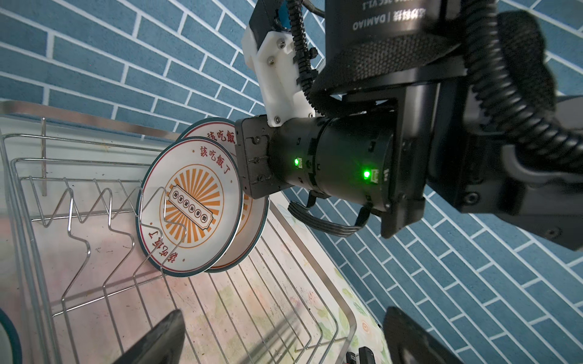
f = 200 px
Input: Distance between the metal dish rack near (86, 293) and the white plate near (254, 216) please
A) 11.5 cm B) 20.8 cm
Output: B) 20.8 cm
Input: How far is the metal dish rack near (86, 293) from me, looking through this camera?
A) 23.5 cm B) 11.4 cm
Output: A) 23.5 cm
